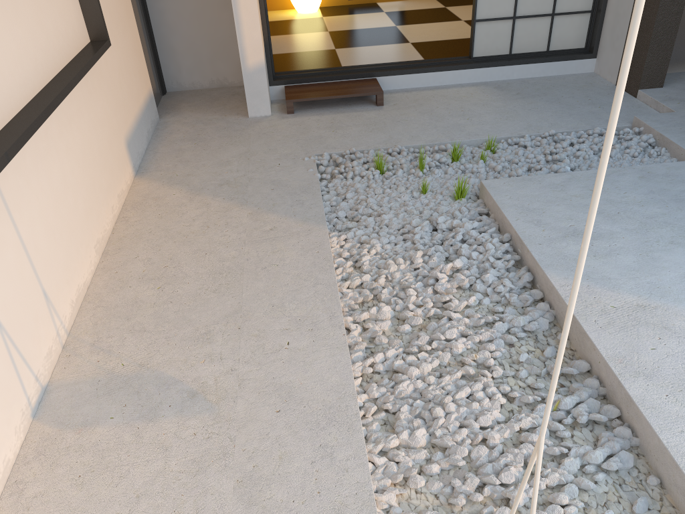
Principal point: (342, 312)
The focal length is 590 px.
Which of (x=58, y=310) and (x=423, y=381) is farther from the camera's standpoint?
(x=58, y=310)

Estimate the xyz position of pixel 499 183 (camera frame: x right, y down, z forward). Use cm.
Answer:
(81, -67, 305)

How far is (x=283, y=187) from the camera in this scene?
129 inches

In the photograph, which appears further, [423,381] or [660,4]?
[660,4]

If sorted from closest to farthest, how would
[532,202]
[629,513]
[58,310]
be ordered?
1. [629,513]
2. [58,310]
3. [532,202]

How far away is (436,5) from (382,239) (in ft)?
15.8

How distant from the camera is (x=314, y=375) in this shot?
206 cm

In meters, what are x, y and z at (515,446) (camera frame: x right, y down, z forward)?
(0.54, 0.42, 1.83)

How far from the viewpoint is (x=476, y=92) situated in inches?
174

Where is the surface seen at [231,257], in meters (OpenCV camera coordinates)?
(-0.51, -0.26, 2.72)

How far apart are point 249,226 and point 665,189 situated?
2060 millimetres

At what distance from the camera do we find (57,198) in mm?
2359

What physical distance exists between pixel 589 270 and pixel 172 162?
2519mm

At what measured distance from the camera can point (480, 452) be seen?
70.6 inches

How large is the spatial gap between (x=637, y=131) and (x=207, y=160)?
8.73 feet

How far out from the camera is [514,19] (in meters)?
4.46

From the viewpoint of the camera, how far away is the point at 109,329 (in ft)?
7.66

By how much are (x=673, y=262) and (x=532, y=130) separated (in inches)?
65.8

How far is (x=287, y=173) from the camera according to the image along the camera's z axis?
3.43 metres

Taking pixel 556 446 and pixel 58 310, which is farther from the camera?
pixel 58 310

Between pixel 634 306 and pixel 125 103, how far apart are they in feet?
9.68

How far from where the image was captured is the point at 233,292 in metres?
2.50

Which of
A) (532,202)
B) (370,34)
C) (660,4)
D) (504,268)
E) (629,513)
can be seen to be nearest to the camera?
(629,513)
